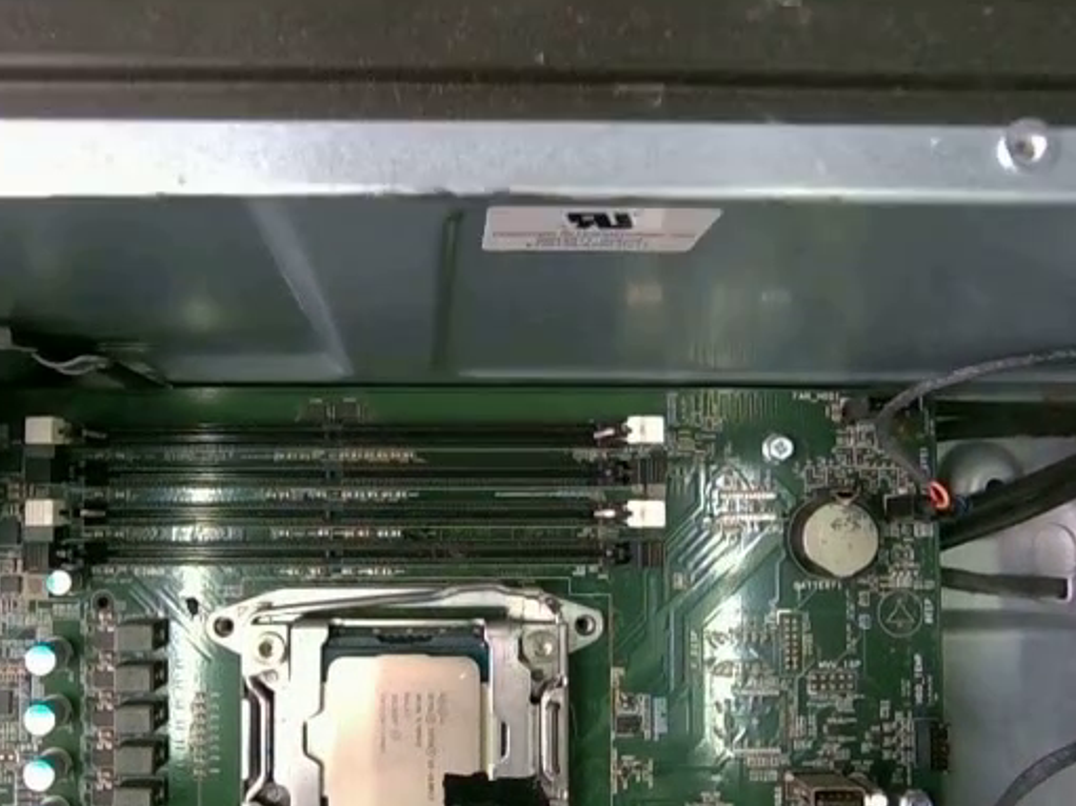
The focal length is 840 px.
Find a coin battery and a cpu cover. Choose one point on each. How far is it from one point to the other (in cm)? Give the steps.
Coin battery: pixel (830, 533), depth ≈ 21.5 cm
Cpu cover: pixel (272, 678), depth ≈ 21.4 cm
Gap in the image plane ≈ 14.9 cm
Depth gap = 21.5 - 21.4 = 0.1 cm
Straight-line distance = √(gap in the image plane² + depth gap²) = √(14.9² + 0.1²) = 14.9 cm
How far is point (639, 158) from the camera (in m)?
0.073
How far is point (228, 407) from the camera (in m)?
0.219
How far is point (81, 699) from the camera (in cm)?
21.6
